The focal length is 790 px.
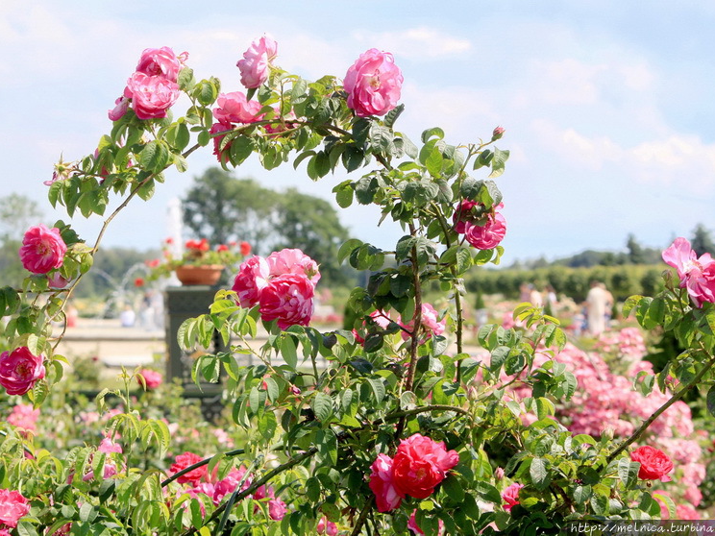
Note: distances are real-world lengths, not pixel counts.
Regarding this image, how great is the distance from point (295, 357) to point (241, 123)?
0.60 m

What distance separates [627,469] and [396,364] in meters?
0.49

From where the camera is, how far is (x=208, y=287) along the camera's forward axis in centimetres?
724

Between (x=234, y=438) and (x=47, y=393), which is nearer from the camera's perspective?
(x=47, y=393)

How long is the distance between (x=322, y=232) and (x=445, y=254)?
71.2m

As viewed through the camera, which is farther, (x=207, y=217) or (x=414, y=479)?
(x=207, y=217)

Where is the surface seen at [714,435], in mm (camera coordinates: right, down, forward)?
(2508, 1178, 5574)

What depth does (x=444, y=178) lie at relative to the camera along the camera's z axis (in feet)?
5.25

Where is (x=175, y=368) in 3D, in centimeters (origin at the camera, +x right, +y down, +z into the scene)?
(-164, 90, 705)

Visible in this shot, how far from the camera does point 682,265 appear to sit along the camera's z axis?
1487mm

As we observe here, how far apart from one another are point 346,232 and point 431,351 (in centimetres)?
7351

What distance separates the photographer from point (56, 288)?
5.70 ft

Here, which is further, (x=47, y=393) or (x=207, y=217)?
(x=207, y=217)

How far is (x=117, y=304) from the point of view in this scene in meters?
34.8

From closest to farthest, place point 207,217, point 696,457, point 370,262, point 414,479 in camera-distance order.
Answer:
point 414,479
point 370,262
point 696,457
point 207,217

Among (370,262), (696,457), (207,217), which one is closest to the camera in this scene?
(370,262)

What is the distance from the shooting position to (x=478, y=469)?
1.60 m

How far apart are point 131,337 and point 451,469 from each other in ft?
61.8

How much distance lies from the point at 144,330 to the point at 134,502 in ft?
69.6

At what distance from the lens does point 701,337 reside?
1.52 m

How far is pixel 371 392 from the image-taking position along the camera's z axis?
1.45 meters

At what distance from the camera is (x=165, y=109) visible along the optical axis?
161 centimetres

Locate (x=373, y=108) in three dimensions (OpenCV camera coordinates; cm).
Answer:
(3, -32, 158)
